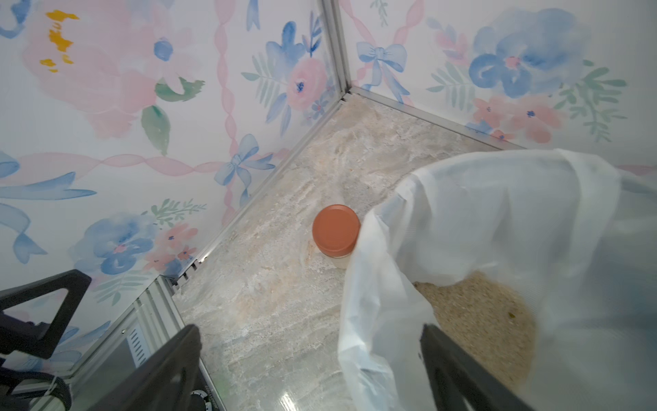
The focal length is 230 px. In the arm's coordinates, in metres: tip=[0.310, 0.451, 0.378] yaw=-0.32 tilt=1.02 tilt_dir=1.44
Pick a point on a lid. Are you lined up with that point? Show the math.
Lid: pixel (336, 226)
Going straight down, the gripper lands at: (349, 342)
Gap right in the image ≈ -0.035 m
Gap up in the image ≈ 0.163 m
Image right, in the arm's axes = (cos(yaw), sin(yaw)) = (cos(-0.32), sin(-0.32)) = (0.949, -0.315)
Image up, in the arm's axes = (-sin(yaw), cos(yaw)) = (0.315, 0.949)
Move = gap right × image right + gap up × image up = -0.035 × (0.949, -0.315) + 0.163 × (0.315, 0.949) = (0.018, 0.166) m
Target = tip + move = (0.310, 0.451) + (0.018, 0.166) = (0.328, 0.617) m
Distance to move = √(0.018² + 0.166²) = 0.167 m
Lined up (within 0.02 m)? 0.167 ≥ 0.02, so no
